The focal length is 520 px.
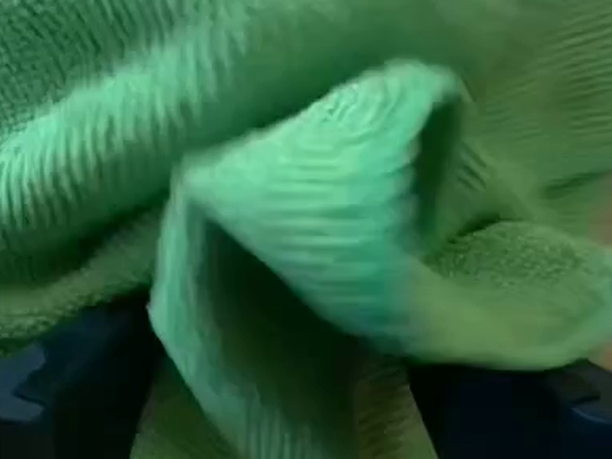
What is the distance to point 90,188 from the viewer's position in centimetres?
7.4

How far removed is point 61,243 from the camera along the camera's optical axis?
78 millimetres

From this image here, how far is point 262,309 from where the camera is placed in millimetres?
80

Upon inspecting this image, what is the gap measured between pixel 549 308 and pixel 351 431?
0.125ft

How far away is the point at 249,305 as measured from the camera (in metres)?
0.079

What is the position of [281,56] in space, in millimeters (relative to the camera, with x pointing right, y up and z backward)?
(-4, 25, -75)

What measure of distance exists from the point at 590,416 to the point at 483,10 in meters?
0.061

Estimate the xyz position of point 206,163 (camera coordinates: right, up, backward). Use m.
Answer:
(-0.015, 0.010, -0.075)

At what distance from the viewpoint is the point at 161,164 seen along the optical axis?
0.076m

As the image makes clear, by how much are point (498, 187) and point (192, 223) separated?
0.174 feet

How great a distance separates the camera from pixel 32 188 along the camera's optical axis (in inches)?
2.83

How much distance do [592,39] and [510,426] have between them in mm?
71

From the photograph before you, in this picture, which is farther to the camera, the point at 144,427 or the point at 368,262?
the point at 144,427

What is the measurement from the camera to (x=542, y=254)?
0.087 meters

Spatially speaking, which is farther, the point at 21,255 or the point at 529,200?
the point at 529,200

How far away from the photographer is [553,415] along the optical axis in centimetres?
6.6

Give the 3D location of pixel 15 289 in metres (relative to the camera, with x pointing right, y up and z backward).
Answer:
(-0.048, -0.010, -0.080)

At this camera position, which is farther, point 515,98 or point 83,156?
point 515,98

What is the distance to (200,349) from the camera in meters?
0.077

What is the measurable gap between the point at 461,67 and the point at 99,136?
0.197ft
